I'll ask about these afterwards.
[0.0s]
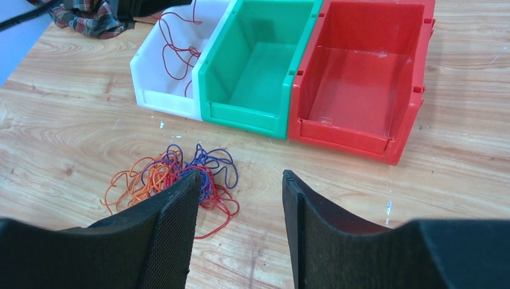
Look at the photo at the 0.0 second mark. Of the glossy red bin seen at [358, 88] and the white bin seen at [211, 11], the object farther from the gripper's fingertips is the white bin.
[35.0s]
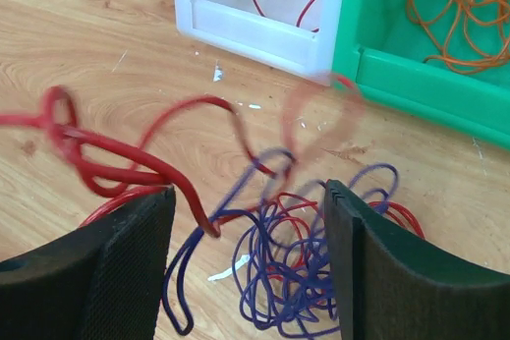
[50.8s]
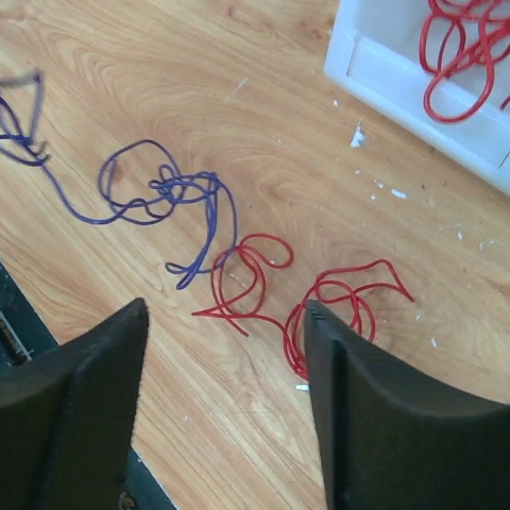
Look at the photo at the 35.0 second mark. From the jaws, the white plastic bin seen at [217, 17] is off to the left as seen in the photo.
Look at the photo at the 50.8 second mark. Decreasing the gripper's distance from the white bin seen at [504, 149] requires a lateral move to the right.
